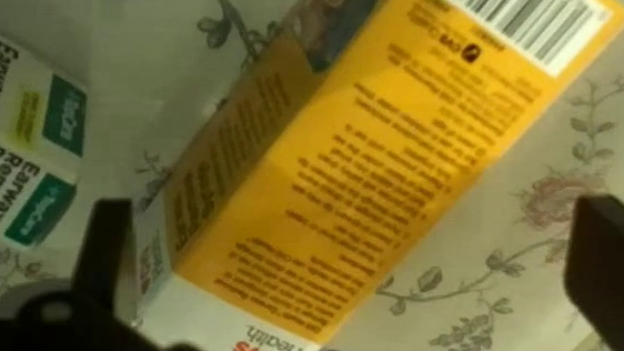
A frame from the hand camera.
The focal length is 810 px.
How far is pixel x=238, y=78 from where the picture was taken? about 224 mm
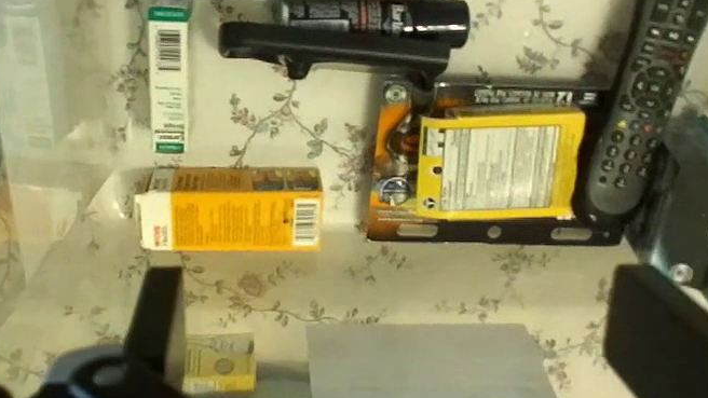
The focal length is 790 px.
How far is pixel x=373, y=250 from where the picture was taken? about 645 mm
